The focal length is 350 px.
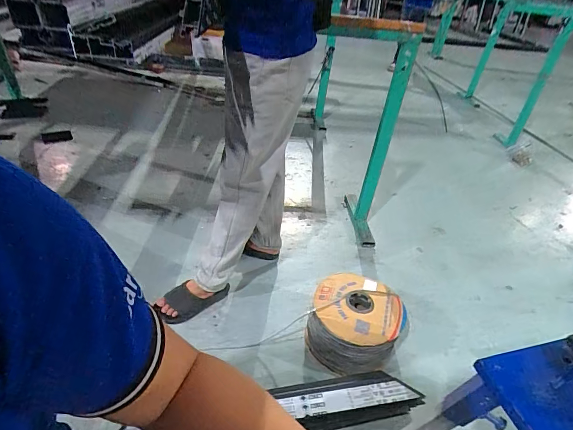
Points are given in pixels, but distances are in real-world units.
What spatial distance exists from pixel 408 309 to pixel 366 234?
40.7 cm

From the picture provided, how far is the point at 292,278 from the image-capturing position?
4.577 ft

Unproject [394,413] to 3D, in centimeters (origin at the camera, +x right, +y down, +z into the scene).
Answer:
(27.2, 50.1, 87.7)

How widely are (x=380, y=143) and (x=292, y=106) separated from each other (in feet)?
1.871

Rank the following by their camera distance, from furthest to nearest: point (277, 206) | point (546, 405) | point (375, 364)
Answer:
point (277, 206), point (375, 364), point (546, 405)

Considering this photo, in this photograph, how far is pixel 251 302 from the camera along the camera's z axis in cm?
129.9

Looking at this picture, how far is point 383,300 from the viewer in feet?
3.646

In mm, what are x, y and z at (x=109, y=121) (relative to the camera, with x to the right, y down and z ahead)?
(-1229, -645, 2411)

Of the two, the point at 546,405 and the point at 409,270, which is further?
the point at 409,270

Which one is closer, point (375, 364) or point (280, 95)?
point (280, 95)

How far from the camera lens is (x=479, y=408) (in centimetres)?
42.1

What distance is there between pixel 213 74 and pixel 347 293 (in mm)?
2215

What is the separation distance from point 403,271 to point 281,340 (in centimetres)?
64.1

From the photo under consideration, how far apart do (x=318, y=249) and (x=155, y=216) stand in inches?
30.51

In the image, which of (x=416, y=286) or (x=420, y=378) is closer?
(x=420, y=378)

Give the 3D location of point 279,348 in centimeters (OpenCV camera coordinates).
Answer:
(-2.2, 45.1, 117.8)

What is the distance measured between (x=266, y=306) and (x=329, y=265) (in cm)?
36.0

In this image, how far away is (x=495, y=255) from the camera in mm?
1625

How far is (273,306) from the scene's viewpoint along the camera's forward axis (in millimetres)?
1316

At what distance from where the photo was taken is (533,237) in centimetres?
184.5

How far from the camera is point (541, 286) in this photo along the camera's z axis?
1.435 meters

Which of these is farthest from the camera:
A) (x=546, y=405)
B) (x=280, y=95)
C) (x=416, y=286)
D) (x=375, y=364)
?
(x=416, y=286)

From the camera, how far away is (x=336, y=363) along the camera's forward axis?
1.090 m
